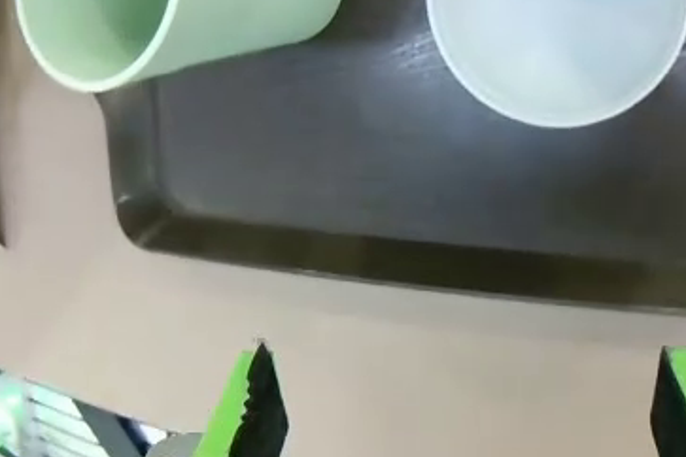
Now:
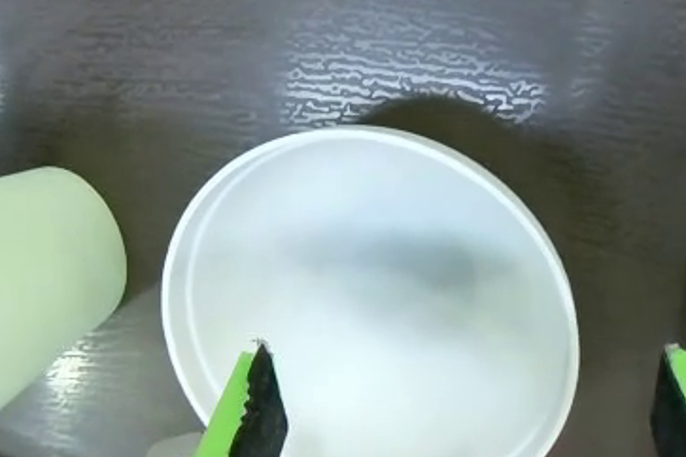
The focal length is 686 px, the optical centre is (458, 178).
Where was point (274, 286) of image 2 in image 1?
[483, 2]
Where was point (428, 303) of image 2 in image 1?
[584, 14]
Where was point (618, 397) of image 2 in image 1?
out of view
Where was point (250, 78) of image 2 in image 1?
out of view
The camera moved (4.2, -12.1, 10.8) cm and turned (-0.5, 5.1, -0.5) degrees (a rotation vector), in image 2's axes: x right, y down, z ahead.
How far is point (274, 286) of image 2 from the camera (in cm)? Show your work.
Same point in image 1: (483, 2)
Lens distortion: small
Without the rotation = (483, 2) rotated by (0.5, -5.1, 0.5) degrees = (423, -5)
Parallax in y = -5 - 286 = -291 px
Pixels from centre = -5 - 178 = -183 px
Depth = (focal length * move down - pixels from centre * move ahead) / parallax = (686 * (-12.1) - (-183) * 10.8) / (-291) = (-8300.6 - (-1976.4)) / (-291) = -6324.2 / (-291) = 21.7 cm
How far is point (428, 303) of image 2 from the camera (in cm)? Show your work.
Same point in image 1: (584, 14)
Lens distortion: small
Without the rotation = (584, 14) rotated by (0.5, -5.1, 0.5) degrees = (523, 11)
Parallax in y = 11 - 303 = -292 px
Pixels from centre = 11 - 178 = -167 px
Depth = (focal length * move down - pixels from centre * move ahead) / parallax = (686 * (-12.1) - (-167) * 10.8) / (-292) = (-8300.6 - (-1803.6)) / (-292) = -6497 / (-292) = 22.2 cm
